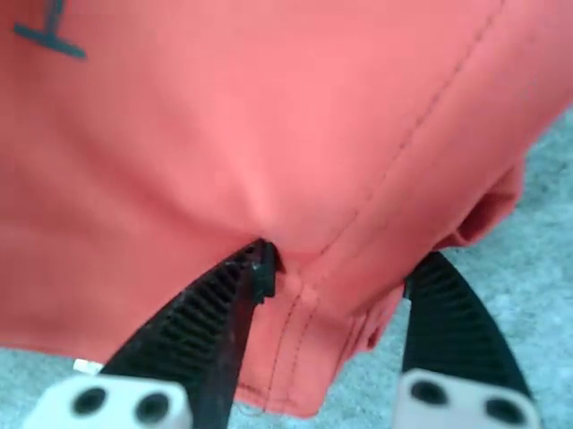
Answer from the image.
Operator: What distance is the spot at pixel x=246, y=248 from the camera at?
(A) 48.9 cm (B) 12.4 cm (C) 24.6 cm (D) 6.3 cm
Robot: B
Operator: Need depth of the spot at pixel x=272, y=126 from the camera.
(A) 36.1 cm (B) 24.4 cm (C) 11.2 cm (D) 16.5 cm
Robot: C
Operator: Which sits closer to the camera, the spot at pixel x=154, y=30 or the spot at pixel x=103, y=263, in this frame?
(A) the spot at pixel x=103, y=263 (B) the spot at pixel x=154, y=30
Robot: B
Operator: Does the camera see the spot at pixel x=179, y=167 from a shorter distance than the spot at pixel x=419, y=316?
(A) Yes (B) No
Robot: B
Operator: Along the viewing direction, how far away is the spot at pixel x=534, y=372?
(A) 14.0 cm (B) 20.1 cm
Robot: A
Operator: How far is the spot at pixel x=272, y=126 away from the spot at pixel x=246, y=248?
(A) 2.3 cm (B) 3.8 cm
Robot: B
Operator: Not the pixel distance, the real one: how far is the spot at pixel x=419, y=316 from the spot at pixel x=154, y=30?
(A) 2.7 cm (B) 5.2 cm (C) 10.0 cm
Robot: C
